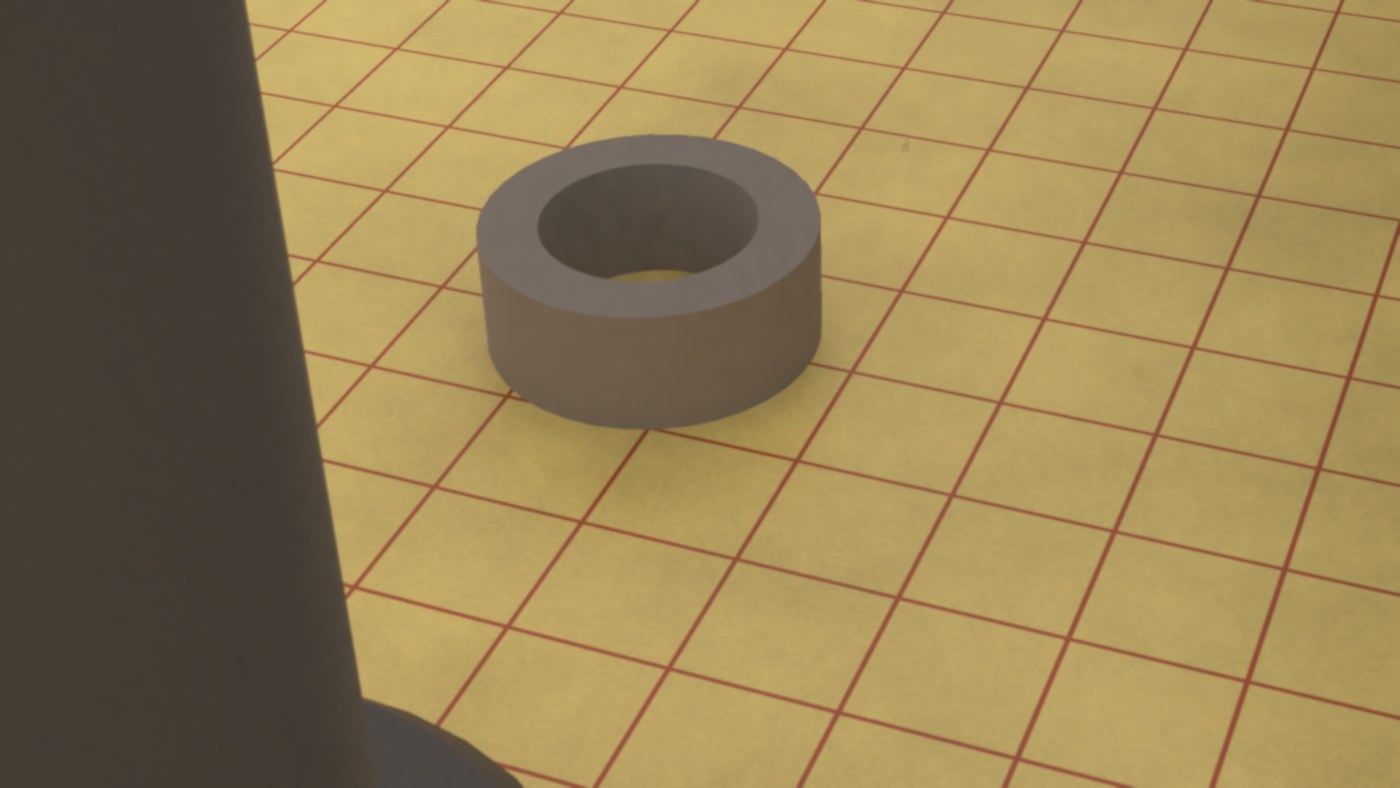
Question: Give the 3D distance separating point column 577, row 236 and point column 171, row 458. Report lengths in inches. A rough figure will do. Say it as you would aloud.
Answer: Eight inches.

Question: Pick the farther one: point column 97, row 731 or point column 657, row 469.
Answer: Point column 657, row 469.

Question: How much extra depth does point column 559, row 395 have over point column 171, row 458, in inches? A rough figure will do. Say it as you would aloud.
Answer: Seven inches.

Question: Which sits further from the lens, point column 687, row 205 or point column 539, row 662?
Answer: Point column 687, row 205.

